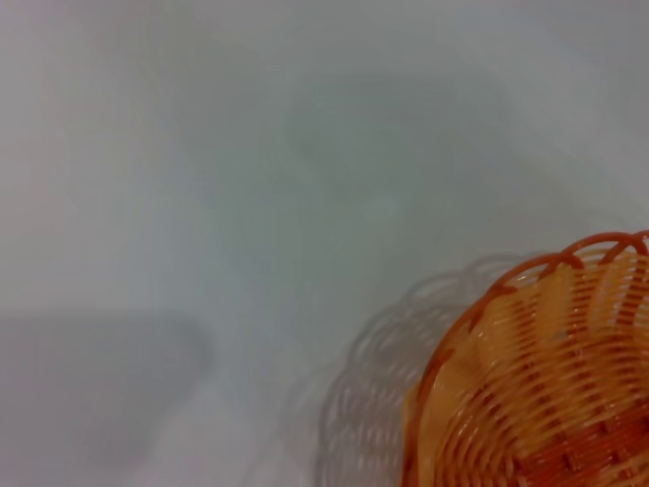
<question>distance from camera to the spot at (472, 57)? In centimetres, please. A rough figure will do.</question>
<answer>~30 cm</answer>
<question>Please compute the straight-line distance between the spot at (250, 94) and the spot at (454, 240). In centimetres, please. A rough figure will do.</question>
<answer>~11 cm</answer>
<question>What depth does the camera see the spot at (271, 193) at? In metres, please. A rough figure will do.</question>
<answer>~0.25 m</answer>
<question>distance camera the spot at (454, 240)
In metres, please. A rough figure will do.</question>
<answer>~0.26 m</answer>
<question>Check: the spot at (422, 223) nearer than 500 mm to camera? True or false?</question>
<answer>True</answer>
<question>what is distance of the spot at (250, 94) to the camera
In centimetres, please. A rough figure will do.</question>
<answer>~26 cm</answer>
